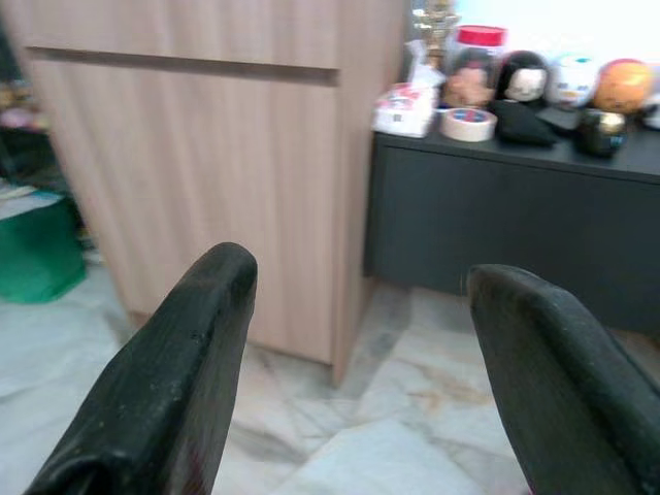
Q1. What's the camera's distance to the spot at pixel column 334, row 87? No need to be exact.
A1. Approximately 58 cm

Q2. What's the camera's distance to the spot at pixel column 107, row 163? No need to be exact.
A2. Approximately 78 cm

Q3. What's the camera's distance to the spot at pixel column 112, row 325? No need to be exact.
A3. Approximately 109 cm

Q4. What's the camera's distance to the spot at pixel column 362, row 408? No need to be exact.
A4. Approximately 92 cm

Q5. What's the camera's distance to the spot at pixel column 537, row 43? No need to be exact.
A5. Approximately 95 cm

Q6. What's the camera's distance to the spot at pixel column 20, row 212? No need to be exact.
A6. Approximately 106 cm

